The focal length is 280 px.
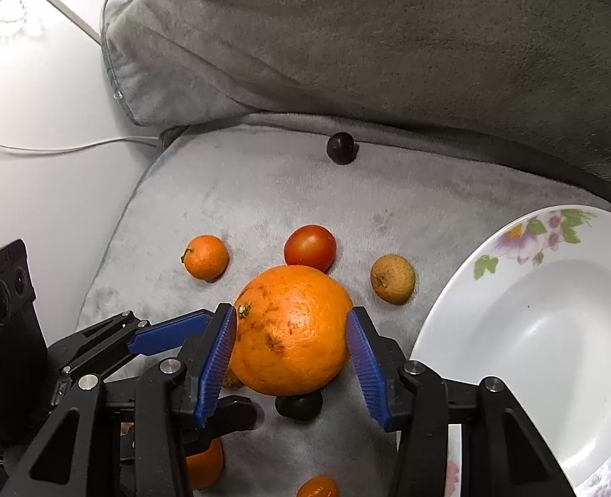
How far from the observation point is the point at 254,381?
4.95 inches

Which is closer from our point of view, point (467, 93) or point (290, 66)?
point (467, 93)

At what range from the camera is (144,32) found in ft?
0.633

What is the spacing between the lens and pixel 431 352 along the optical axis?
0.379 feet

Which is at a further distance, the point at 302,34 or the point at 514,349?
the point at 302,34

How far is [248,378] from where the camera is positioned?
0.127m

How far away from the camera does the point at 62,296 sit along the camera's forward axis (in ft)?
0.984

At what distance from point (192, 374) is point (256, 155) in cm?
23.0

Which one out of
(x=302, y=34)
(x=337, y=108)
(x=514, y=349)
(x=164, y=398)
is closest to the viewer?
(x=164, y=398)

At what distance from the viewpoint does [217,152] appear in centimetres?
29.5

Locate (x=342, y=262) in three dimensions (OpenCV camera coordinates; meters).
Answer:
(0.024, 0.009, 0.183)

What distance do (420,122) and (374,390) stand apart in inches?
6.64

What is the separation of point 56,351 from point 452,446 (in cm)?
23.5

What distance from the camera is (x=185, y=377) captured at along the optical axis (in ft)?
0.233

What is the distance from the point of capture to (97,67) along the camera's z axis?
24.9 centimetres

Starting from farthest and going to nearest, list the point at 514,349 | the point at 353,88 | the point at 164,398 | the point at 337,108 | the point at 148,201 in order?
the point at 148,201, the point at 337,108, the point at 353,88, the point at 514,349, the point at 164,398

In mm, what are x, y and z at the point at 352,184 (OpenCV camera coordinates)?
(35, -47, 202)

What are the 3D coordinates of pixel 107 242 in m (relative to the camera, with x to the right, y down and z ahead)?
(-0.295, -0.007, 0.349)

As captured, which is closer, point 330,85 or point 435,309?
point 435,309

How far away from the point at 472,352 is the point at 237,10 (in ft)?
0.780

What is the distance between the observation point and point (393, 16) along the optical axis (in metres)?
0.096

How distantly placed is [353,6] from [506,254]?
0.142 m

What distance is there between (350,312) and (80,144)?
15.67 inches
